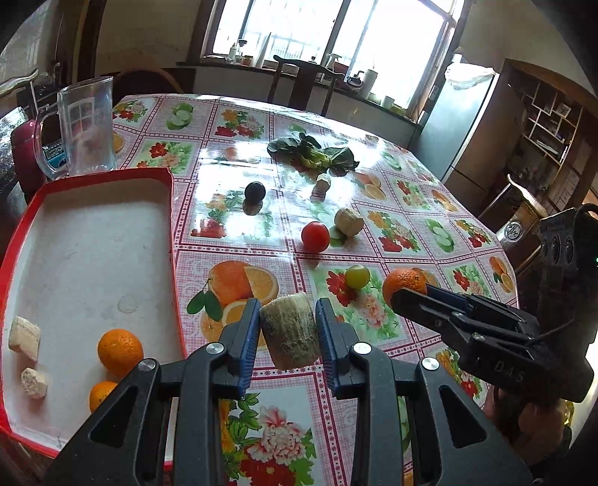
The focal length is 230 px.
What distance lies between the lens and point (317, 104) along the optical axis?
1.34 meters

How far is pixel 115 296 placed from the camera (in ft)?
0.51

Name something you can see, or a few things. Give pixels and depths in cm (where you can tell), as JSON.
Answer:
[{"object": "pale root chunk", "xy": [289, 329], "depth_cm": 10.2}, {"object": "red tray", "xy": [166, 231]}]

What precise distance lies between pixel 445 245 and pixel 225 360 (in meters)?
0.42

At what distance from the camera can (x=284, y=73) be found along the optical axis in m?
1.18

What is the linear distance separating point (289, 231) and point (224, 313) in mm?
130

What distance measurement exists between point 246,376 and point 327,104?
1578mm

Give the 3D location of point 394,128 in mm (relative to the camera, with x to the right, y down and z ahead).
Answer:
(854, -938, 1534)

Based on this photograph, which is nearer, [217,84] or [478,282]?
[478,282]

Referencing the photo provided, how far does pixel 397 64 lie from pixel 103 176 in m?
2.03

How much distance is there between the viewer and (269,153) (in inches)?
15.38

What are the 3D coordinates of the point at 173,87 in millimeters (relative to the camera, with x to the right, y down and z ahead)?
(-776, -1077, 1159)

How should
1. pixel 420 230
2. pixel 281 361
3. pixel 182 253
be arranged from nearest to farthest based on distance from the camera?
pixel 281 361, pixel 182 253, pixel 420 230

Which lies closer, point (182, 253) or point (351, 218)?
point (182, 253)

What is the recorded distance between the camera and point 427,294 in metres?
0.16

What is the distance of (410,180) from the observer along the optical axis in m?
0.49

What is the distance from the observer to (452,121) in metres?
1.15

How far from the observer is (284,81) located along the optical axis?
121.7 centimetres
